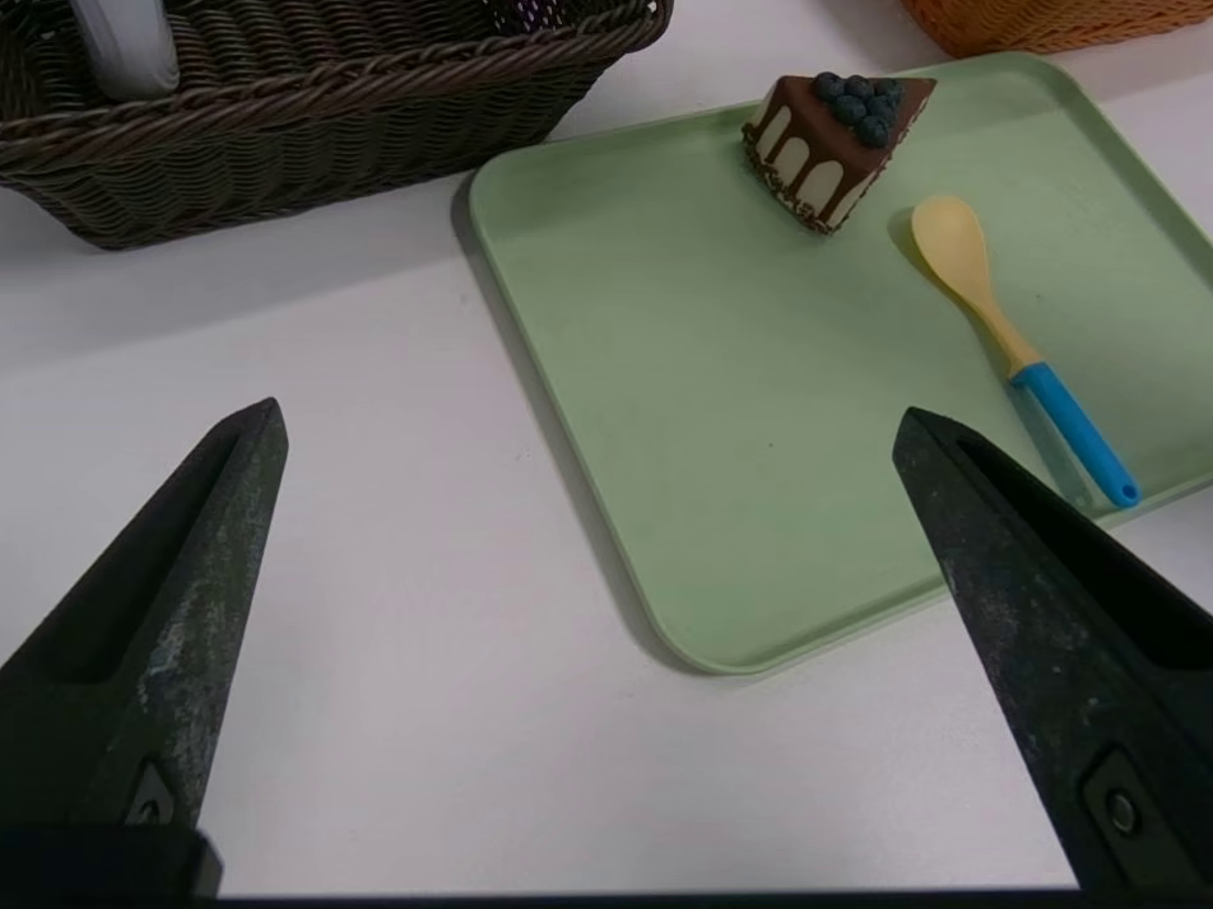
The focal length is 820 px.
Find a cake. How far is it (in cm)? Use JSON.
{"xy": [828, 127], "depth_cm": 39.1}
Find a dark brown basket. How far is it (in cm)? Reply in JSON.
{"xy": [353, 96], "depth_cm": 29.3}
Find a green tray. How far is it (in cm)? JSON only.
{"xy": [738, 338], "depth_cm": 38.6}
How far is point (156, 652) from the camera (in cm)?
7.5
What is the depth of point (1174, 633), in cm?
8.1
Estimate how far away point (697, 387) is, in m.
0.372
